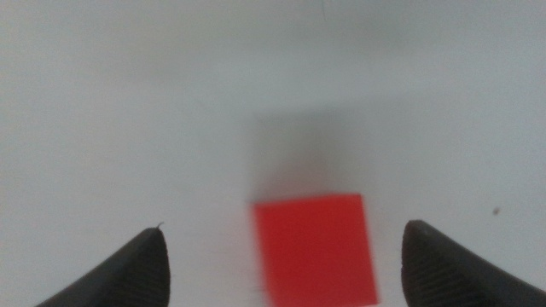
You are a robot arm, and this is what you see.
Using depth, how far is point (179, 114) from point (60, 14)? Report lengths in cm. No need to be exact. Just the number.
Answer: 8
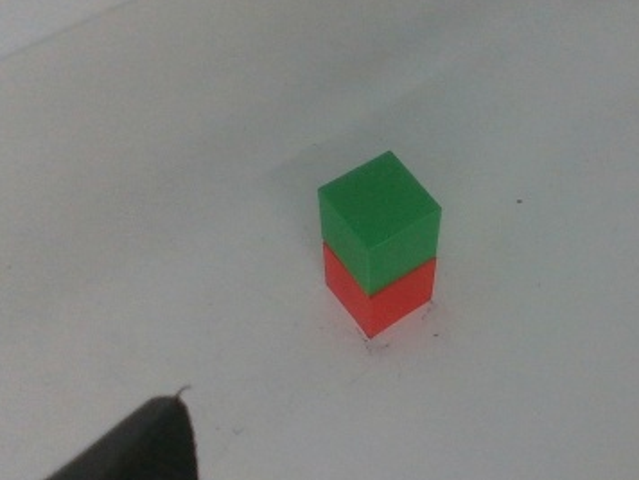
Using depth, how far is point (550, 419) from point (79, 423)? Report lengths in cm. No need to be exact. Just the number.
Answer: 28
